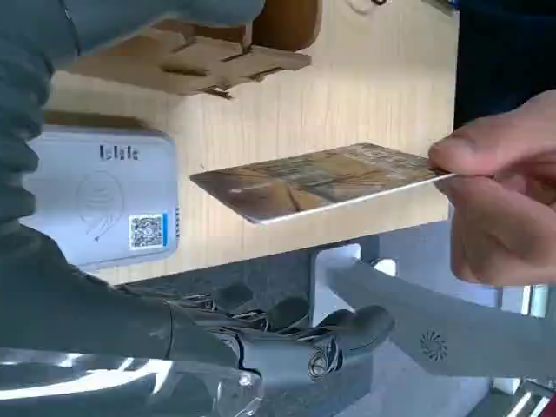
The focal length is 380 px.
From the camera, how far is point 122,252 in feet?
0.773

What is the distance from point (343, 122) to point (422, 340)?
3.340ft

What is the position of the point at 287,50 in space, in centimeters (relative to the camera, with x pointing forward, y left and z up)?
(19.0, -0.5, 8.0)

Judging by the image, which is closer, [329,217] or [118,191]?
[118,191]

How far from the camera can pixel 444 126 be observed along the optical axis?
21.92 inches

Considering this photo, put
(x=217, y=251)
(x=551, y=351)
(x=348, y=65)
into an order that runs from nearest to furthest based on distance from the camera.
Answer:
(x=217, y=251)
(x=348, y=65)
(x=551, y=351)

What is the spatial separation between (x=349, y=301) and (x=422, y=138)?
1.007 metres

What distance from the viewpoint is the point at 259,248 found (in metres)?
0.344

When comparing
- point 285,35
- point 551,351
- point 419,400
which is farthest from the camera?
point 419,400

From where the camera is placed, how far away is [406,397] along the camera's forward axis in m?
2.171

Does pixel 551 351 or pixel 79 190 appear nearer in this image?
pixel 79 190

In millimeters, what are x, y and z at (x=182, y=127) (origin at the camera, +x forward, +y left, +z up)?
(285, 72, 61)

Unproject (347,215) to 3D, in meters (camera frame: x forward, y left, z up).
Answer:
(0.423, -0.078, -0.007)

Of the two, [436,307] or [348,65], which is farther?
[436,307]

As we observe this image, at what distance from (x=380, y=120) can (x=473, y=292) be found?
261.2cm

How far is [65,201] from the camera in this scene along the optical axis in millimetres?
212

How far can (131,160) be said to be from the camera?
0.233m

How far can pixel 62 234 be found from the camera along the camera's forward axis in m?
0.212

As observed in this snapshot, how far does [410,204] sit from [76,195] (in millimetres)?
420

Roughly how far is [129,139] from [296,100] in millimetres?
177

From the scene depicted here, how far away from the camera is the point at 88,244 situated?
0.728 feet

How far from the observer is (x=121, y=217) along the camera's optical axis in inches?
9.14

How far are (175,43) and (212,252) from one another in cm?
17.9
